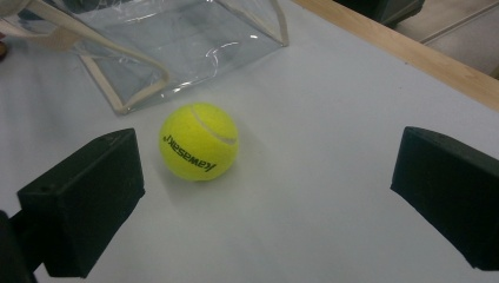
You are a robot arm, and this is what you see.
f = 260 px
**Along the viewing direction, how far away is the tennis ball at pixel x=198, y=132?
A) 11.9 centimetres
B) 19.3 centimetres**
B

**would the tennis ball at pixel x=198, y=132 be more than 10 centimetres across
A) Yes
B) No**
B

